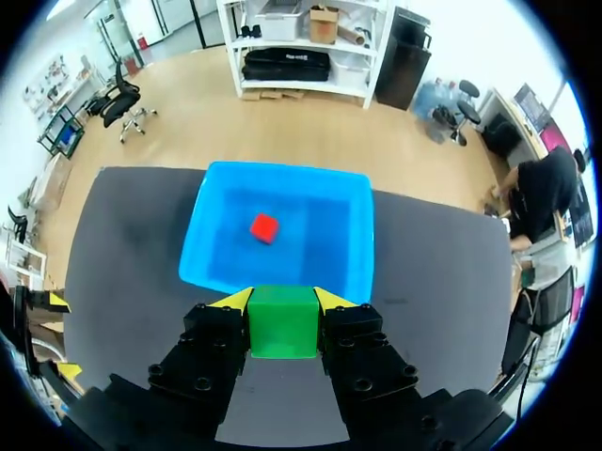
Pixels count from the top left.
To grasp the small red cube located at (x=264, y=227), the gripper must open about 3.5cm.
Between the blue plastic box located at (x=323, y=207) and the green cube located at (x=283, y=310), the distance is 23.6cm.
From the look of it, the small red cube located at (x=264, y=227) is 26.8cm from the camera.
Looking at the blue plastic box and the green cube located at (x=283, y=310), the one further back is the blue plastic box.
